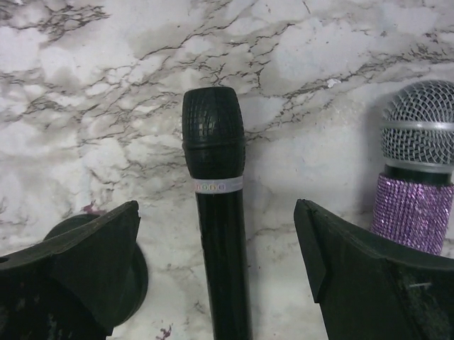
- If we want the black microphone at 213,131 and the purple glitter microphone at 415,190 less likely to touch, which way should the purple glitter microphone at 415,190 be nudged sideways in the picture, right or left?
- Right.
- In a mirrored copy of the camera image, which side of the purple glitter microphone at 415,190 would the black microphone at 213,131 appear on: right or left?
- Right.
